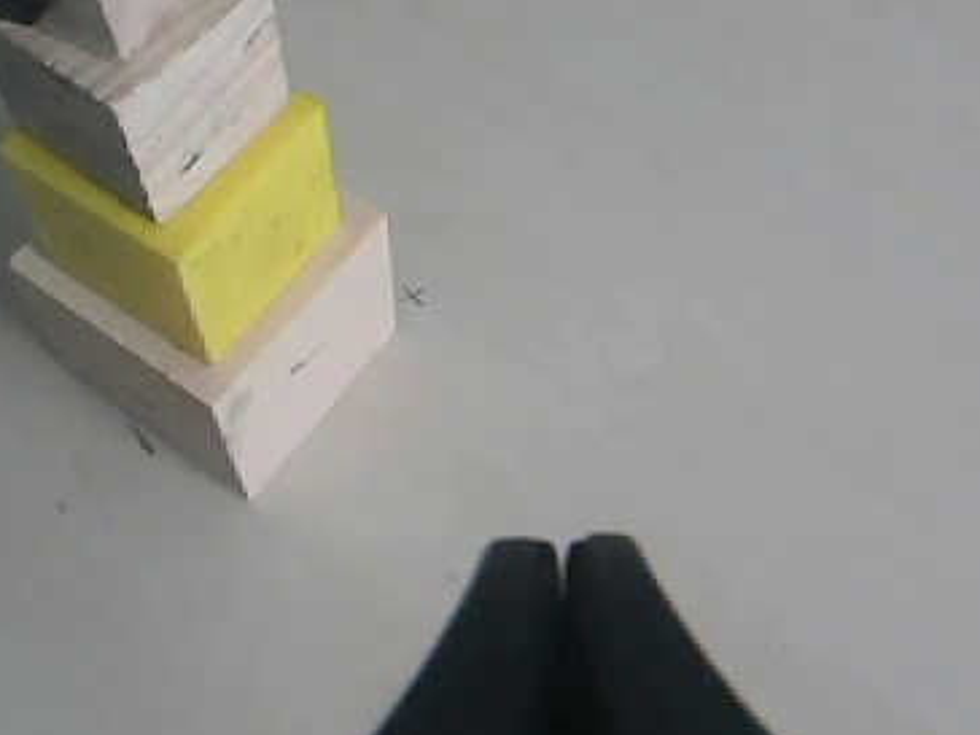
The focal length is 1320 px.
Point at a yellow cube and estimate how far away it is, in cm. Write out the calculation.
Pixel: (200, 273)
Edge pixels: (47, 255), (338, 216)
Size in pixels = sqrt((338 - 47)^2 + (255 - 216)^2) = 294 px
Physical size: about 8.3 cm
Depth = focal length * physical size / size in pixels = 1320 * 8.3 / 294 = 37.3 cm
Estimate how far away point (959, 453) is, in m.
0.47
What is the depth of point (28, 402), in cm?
46.3
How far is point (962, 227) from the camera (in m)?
0.52
